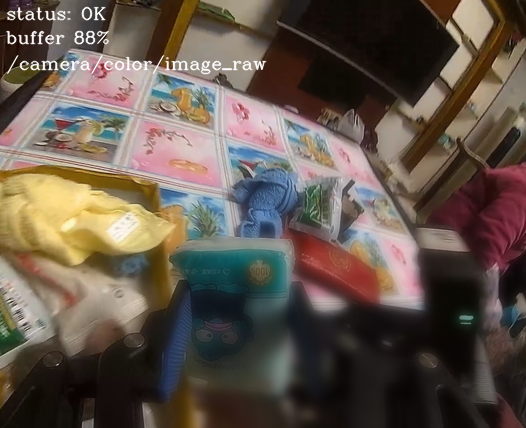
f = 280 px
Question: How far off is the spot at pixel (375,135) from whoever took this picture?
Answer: Approx. 77.4 in

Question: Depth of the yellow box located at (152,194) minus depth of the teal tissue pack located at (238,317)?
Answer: Approx. 5.3 in

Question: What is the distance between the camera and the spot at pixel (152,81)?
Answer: Approx. 17.5 in

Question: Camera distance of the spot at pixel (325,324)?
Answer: Approx. 3.5 in

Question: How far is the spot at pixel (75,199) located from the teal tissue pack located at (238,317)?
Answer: Approx. 6.2 in

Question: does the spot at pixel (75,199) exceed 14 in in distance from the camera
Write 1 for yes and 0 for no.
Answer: 0

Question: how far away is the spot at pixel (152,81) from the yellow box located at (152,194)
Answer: Approx. 12.4 in

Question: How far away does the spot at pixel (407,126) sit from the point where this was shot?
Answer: Approx. 81.9 in

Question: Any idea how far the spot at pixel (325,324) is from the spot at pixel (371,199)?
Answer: Approx. 21.2 in

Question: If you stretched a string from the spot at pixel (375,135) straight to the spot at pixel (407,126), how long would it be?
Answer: Approx. 16.2 in

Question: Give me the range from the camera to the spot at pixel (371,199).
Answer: Approx. 22.8 in

